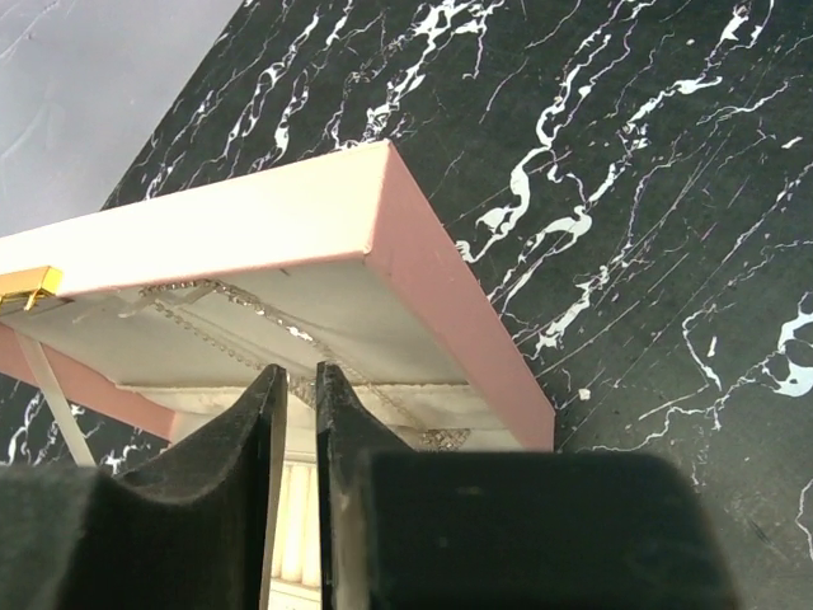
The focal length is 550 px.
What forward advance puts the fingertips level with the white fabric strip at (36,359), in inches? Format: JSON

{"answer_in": 2.6}

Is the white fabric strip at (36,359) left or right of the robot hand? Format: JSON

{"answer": "left"}

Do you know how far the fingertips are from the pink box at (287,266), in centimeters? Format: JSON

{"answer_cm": 4.5}

